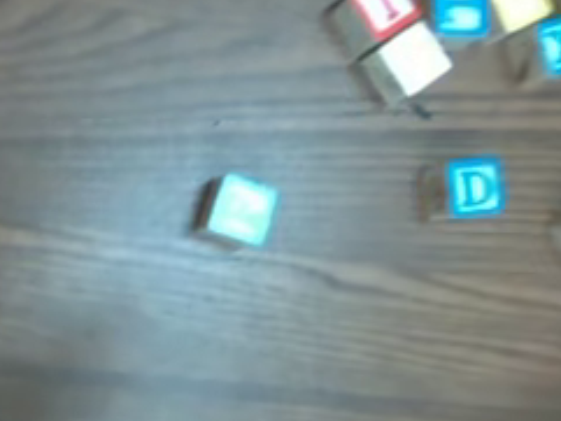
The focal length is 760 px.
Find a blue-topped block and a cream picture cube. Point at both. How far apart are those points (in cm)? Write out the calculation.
Blue-topped block: pixel (476, 175), depth: about 40.8 cm
Cream picture cube: pixel (408, 61), depth: about 40.4 cm
Offset in the image plane: about 7.1 cm
Depth offset = 40.8 - 40.4 = 0.4 cm
Straight-line distance = sqrt(offset in the image plane^2 + depth offset^2) = sqrt(7.1^2 + 0.4^2) = 7.1 cm
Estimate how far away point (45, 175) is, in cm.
39.6
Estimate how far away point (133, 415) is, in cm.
40.1
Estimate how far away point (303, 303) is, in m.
0.420
